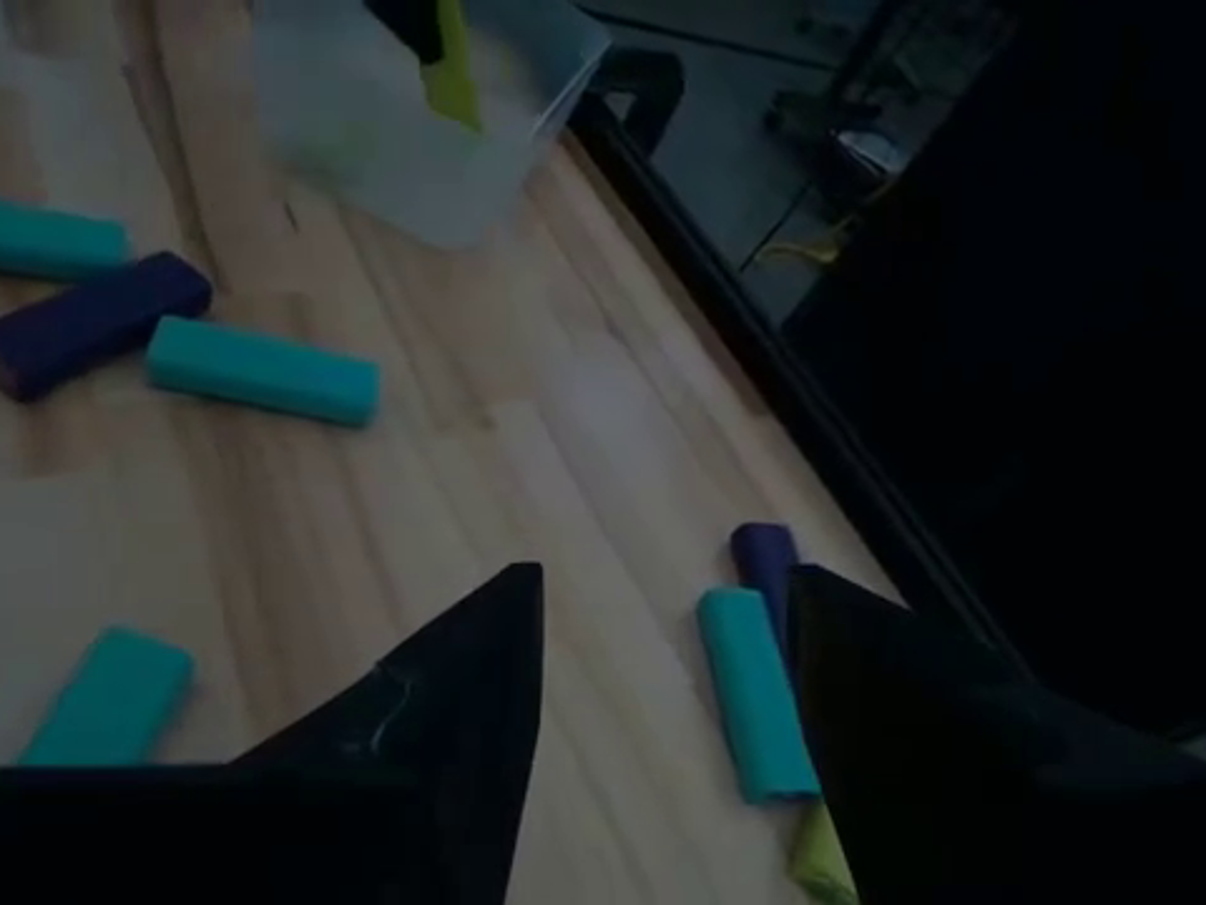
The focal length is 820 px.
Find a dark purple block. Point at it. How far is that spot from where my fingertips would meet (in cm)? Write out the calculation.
Where the fingertips would meet: at (664, 598), depth ≈ 10.9 cm
Dark purple block: at (31, 350), depth ≈ 25.1 cm
Ahead = object depth - fingertip depth = 25.1 - 10.9 = 14.2 cm
Right of the fingertips ≈ -18.3 cm
Down from the fingertips ≈ -5.2 cm
Total distance = √(ahead² + right² + down²) = √(14.2² + (-18.3)² + (-5.2)²) = 23.7 cm
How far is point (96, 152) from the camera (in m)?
0.34
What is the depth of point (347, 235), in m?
0.36
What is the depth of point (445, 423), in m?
0.32
